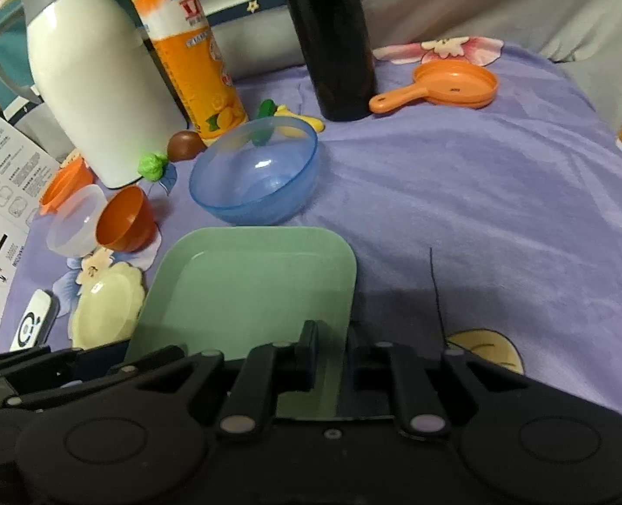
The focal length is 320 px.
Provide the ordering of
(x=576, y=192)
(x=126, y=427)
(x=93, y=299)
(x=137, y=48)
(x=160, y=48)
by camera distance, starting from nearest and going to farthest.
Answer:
(x=126, y=427), (x=576, y=192), (x=160, y=48), (x=93, y=299), (x=137, y=48)

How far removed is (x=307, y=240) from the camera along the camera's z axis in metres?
0.194

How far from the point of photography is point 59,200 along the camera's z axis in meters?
0.345

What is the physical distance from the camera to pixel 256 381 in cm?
7.3

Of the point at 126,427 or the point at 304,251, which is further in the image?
the point at 304,251

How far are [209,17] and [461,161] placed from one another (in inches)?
13.40

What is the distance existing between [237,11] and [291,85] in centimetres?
12.1

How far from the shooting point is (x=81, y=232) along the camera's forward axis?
286mm

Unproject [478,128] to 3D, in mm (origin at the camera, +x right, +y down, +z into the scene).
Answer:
(147, -111, 243)

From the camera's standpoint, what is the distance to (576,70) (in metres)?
0.275

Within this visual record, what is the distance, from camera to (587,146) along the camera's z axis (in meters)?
0.204

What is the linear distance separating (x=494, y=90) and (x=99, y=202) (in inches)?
16.78

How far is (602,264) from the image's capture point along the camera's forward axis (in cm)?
15.0

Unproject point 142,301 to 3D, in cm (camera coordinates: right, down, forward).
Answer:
(-13.5, 3.9, 23.2)

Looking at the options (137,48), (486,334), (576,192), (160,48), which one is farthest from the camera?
(137,48)

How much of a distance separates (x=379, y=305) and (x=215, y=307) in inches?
3.85

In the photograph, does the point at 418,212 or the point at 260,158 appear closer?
the point at 418,212

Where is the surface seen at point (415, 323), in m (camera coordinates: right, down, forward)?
(0.058, 0.040, 0.172)

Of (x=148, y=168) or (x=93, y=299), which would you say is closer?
(x=93, y=299)

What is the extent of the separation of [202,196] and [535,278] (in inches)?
9.34

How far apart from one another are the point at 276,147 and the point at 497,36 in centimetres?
32.1

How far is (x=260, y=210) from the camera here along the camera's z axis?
0.199 m

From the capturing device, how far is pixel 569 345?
0.133 meters
